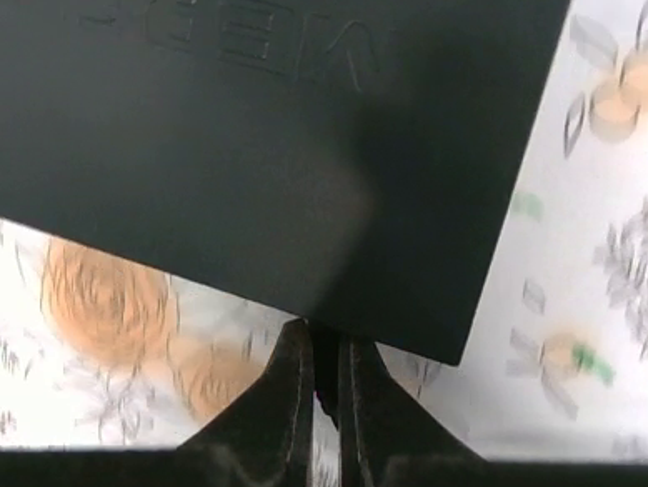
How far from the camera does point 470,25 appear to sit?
0.368 ft

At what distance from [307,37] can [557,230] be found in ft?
0.20

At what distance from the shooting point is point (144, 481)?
0.03 meters

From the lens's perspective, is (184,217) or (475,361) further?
(475,361)

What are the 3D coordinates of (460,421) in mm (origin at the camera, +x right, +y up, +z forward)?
(32, -41, 149)

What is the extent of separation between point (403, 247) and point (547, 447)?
0.06 meters

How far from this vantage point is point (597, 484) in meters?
0.03

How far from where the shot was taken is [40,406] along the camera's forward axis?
189mm

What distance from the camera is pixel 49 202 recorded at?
0.12 meters

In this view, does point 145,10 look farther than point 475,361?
No

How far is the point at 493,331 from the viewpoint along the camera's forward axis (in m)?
0.14

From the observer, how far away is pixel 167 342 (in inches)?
6.64

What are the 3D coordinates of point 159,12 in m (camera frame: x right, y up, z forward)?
(-0.029, 0.040, 0.115)

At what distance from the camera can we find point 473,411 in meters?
0.15

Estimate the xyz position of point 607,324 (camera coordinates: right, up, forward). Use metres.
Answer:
(0.058, -0.017, 0.133)

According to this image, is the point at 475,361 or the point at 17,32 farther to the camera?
the point at 475,361

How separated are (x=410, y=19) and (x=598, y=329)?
7.3cm

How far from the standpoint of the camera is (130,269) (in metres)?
0.17

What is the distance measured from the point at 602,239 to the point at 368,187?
0.05m

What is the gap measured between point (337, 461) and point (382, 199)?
0.188ft

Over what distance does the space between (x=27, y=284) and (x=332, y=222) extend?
0.330 ft
